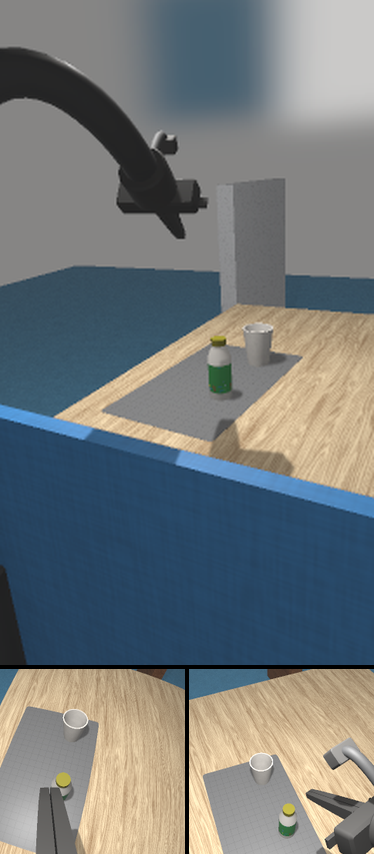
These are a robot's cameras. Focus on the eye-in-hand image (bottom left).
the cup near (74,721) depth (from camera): 525 mm
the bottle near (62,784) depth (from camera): 348 mm
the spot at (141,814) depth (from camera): 498 mm
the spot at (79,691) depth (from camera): 645 mm
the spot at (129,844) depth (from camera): 453 mm
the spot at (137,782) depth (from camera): 537 mm
